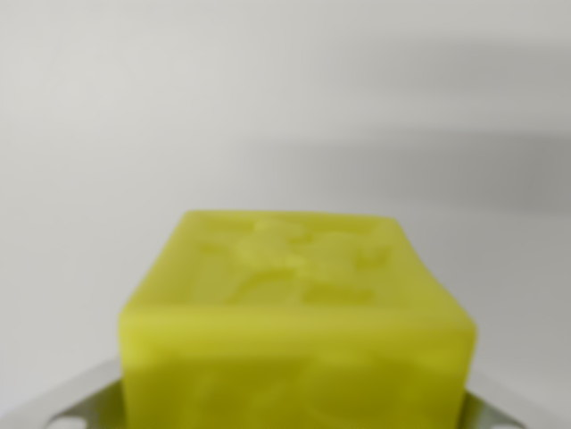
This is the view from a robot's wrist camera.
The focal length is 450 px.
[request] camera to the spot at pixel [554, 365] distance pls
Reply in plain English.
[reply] The camera sees the spot at pixel [554, 365] at a depth of 0.394 m.
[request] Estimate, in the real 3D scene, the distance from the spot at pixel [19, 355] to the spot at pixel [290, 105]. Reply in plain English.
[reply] The distance separating the spot at pixel [19, 355] and the spot at pixel [290, 105] is roughly 0.320 m.
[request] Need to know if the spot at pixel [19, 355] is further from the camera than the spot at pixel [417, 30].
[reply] Yes
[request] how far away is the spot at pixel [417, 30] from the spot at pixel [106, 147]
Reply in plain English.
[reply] Straight-line distance, the spot at pixel [106, 147] to the spot at pixel [417, 30]: 0.252 m.
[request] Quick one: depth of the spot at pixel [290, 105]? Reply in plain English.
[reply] The spot at pixel [290, 105] has a depth from the camera of 0.347 m.
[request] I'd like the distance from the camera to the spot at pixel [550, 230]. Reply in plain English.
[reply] Seen from the camera, the spot at pixel [550, 230] lies at a depth of 0.363 m.
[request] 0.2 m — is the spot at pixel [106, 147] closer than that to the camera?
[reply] No
